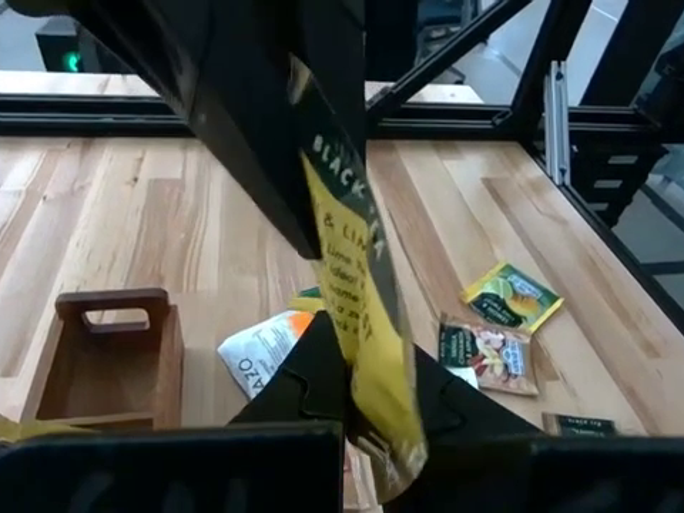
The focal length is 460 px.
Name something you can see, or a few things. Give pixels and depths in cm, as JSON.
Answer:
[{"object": "green-and-yellow flat foil tea sachet", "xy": [352, 287], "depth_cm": 7.4}]

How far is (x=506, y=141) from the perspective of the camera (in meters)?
0.650

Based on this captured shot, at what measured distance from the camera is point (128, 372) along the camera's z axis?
316mm

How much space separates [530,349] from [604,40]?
237.7cm

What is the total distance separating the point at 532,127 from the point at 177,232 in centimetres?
48.2

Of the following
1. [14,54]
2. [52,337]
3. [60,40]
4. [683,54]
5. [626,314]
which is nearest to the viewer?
[52,337]

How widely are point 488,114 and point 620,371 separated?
41.4 centimetres

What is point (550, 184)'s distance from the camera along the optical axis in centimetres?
57.9

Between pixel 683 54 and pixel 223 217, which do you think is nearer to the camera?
pixel 223 217

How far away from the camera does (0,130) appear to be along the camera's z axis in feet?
1.703

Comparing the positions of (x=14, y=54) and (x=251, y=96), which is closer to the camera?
(x=251, y=96)

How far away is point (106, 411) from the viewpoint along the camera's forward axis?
295 mm

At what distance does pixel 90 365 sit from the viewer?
1.021 ft

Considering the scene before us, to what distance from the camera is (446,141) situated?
0.630 m

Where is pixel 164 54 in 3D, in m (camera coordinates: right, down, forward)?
(-0.028, -0.032, 0.073)

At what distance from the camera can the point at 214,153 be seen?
83mm

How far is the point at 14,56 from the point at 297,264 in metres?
3.060

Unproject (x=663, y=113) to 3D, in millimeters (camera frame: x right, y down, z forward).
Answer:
(465, -207, 682)
